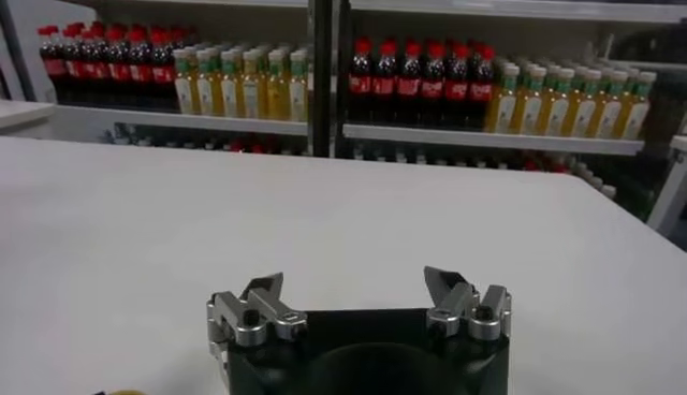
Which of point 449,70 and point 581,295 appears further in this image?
point 449,70

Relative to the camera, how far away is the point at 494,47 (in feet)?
4.00

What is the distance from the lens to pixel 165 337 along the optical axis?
0.26 meters

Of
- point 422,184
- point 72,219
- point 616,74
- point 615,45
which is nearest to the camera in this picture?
point 72,219

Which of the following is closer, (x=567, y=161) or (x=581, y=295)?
(x=581, y=295)

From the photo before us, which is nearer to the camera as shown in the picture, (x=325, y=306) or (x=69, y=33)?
(x=325, y=306)

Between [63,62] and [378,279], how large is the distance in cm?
127.4

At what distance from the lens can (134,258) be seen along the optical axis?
341 mm

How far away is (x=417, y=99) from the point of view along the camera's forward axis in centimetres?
104.6

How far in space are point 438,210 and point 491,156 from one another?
2.988 ft

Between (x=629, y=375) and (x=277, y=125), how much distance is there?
3.248 feet

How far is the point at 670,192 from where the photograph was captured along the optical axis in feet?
2.83

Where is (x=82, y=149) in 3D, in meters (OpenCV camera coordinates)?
(-0.456, -0.085, 0.599)

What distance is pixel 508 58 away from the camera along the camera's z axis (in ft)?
3.93

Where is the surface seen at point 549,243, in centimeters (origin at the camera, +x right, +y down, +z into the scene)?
(23.2, 5.1, 40.1)

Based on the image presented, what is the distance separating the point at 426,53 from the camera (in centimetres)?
102.4

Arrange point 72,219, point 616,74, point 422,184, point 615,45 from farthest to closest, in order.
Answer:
point 615,45 → point 616,74 → point 422,184 → point 72,219

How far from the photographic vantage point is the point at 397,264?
13.88 inches

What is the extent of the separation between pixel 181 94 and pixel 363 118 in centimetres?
57.0

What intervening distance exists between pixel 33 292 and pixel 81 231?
97mm

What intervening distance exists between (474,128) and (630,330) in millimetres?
858

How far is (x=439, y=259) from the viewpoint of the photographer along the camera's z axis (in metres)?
0.36

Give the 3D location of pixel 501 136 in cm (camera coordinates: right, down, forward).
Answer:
(45.3, -18.2, 102.7)
